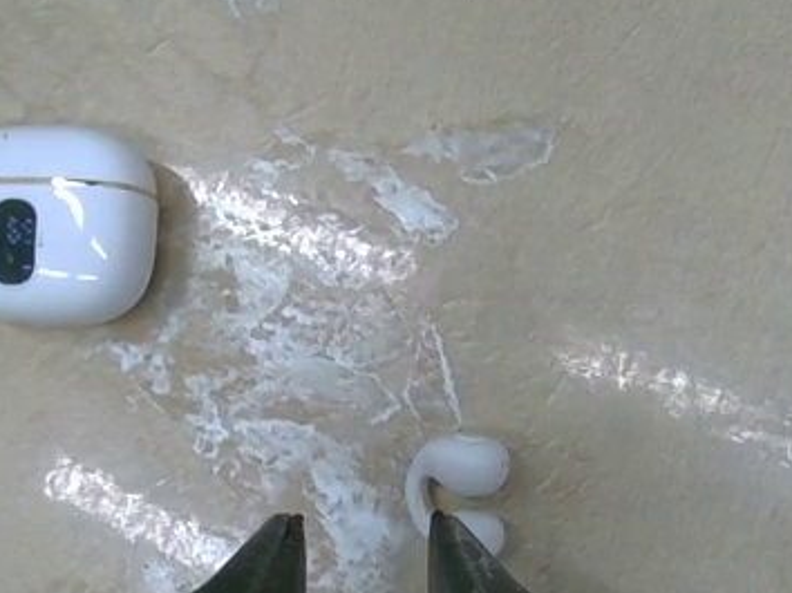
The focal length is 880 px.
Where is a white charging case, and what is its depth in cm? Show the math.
Location: (48, 211)
Edges: (45, 126), (45, 325)
Apparent span = 325 - 126 = 199 px
True span ≈ 4.4 cm
Distance from the camera = focal length × true span / apparent span = 880 × 4.4 / 199 = 19.5 cm
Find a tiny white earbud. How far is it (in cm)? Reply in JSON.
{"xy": [466, 464], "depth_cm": 18.2}
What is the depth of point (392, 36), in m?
0.20
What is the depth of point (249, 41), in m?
0.21
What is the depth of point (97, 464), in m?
0.21
